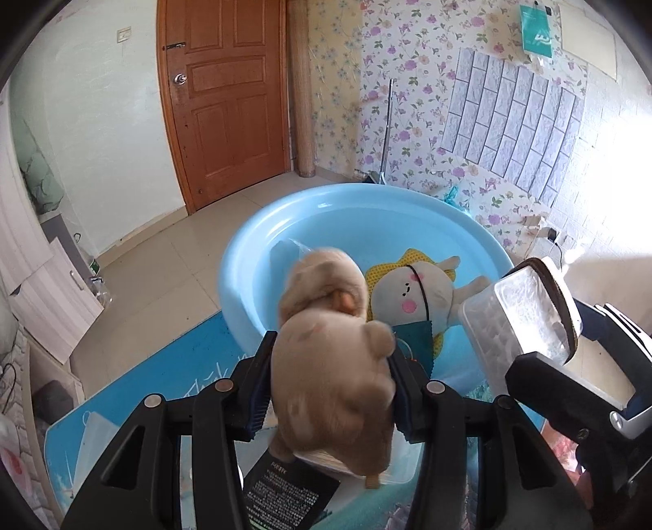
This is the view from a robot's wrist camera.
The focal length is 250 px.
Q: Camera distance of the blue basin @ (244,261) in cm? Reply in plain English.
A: Estimated at 20.0 cm.
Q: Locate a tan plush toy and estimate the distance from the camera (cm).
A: (334,367), 8.0 cm
